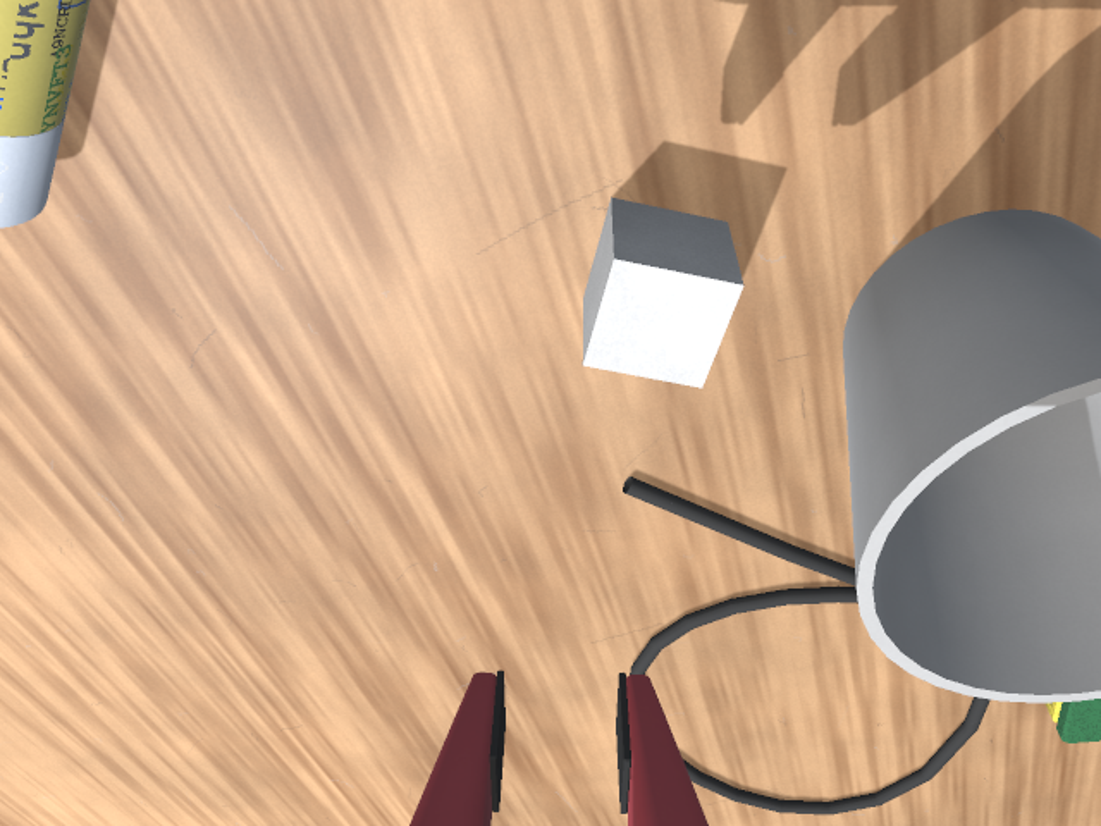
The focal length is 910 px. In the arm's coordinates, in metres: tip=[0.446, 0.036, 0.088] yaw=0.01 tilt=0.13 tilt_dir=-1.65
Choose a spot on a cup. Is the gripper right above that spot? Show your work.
Cup: at (1010, 505)
Where the gripper would land: (570, 311)
Error right in the image ≈ 0.110 m
Error up in the image ≈ -0.035 m
Image right, in the arm's axes = (cos(yaw), sin(yaw)) = (cos(0.01), sin(0.01)) = (1.000, 0.010)
Image up, in the arm's axes = (-sin(yaw), cos(yaw)) = (-0.010, 1.000)
Move = error right × image right + error up × image up = 0.110 × (1.000, 0.010) + (-0.035) × (-0.010, 1.000) = (0.110, -0.034) m
Goal = tip + move = (0.446, 0.036) + (0.110, -0.034) = (0.556, 0.002) m
Length of the move = √(0.110² + (-0.034)²) = 0.115 m
Lined up (within 0.02 m)? 0.115 ≥ 0.02, so no
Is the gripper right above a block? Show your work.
Block: at (659, 293)
Where the gripper would land: (570, 311)
Error right in the image ≈ 0.018 m
Error up in the image ≈ 0.023 m
Image right, in the arm's axes = (cos(yaw), sin(yaw)) = (cos(0.01), sin(0.01)) = (1.000, 0.010)
Image up, in the arm's axes = (-sin(yaw), cos(yaw)) = (-0.010, 1.000)
Move = error right × image right + error up × image up = 0.018 × (1.000, 0.010) + 0.023 × (-0.010, 1.000) = (0.018, 0.023) m
Goal = tip + move = (0.446, 0.036) + (0.018, 0.023) = (0.464, 0.059) m
Length of the move = √(0.018² + 0.023²) = 0.029 m
Lined up (within 0.02 m)? 0.029 ≥ 0.02, so no
